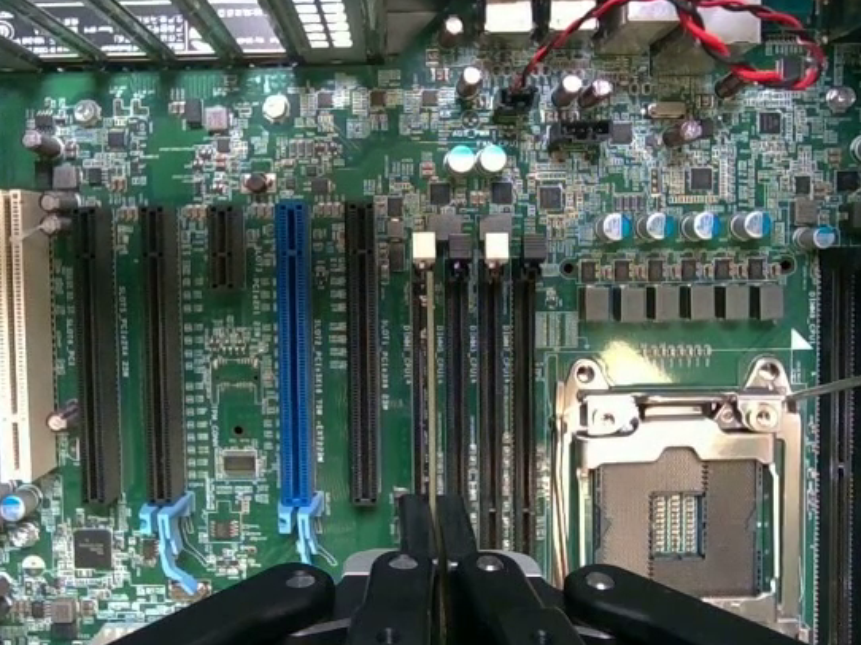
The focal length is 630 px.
Operator: the depth at the motherboard?
1: 0.19 m
2: 0.13 m
Robot: 1
Operator: Determine the length of the dark strip located at (92, 223).
1: 0.09 m
2: 0.04 m
Robot: 1
Operator: Guess how far the dark strip located at (92, 223) is from the lens.
1: 0.06 m
2: 0.10 m
3: 0.19 m
Robot: 3
